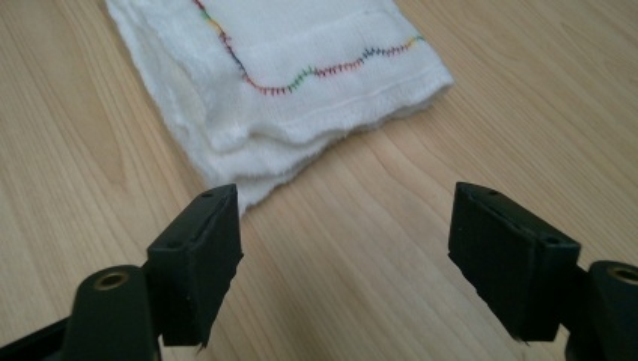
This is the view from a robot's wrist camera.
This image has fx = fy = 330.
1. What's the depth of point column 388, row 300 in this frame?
About 138 mm.
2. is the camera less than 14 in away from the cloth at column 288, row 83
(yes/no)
Yes.
